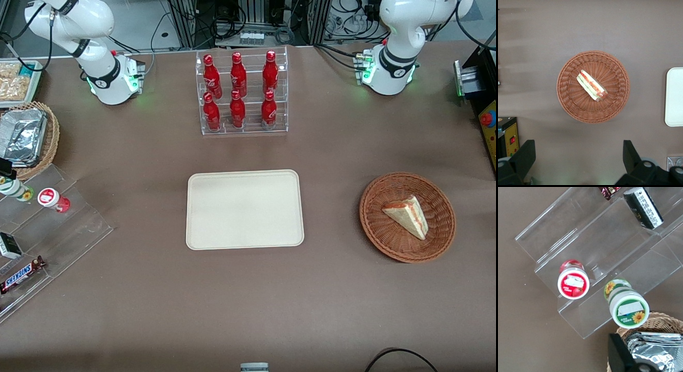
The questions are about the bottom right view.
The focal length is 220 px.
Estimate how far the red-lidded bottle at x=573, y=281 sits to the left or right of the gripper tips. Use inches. right by 1.3 in
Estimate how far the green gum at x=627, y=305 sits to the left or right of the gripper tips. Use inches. right by 4.2 in
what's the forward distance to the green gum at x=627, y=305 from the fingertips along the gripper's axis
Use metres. 0.154 m
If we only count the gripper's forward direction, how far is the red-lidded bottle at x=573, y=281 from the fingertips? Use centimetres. 21.6 cm
